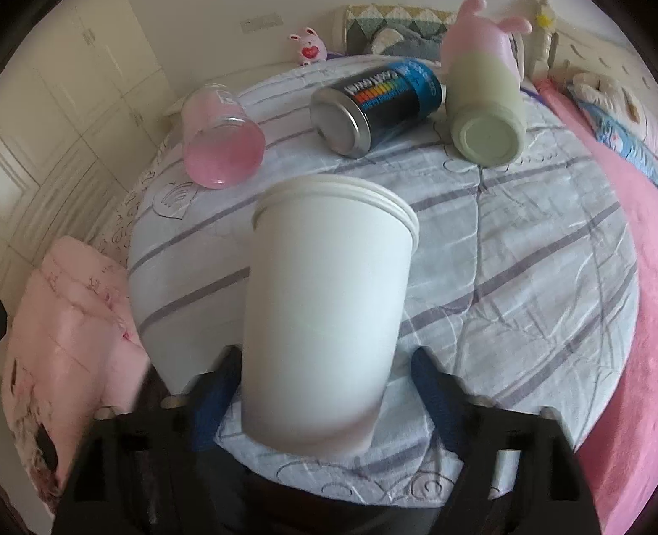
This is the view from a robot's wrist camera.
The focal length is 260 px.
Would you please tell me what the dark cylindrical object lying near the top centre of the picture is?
A drink can.
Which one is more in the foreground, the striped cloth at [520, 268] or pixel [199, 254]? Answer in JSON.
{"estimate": "striped cloth at [520, 268]"}
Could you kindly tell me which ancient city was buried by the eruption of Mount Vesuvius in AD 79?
Pompeii.
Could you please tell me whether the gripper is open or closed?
The gripper is open, with its two fingers spread apart.
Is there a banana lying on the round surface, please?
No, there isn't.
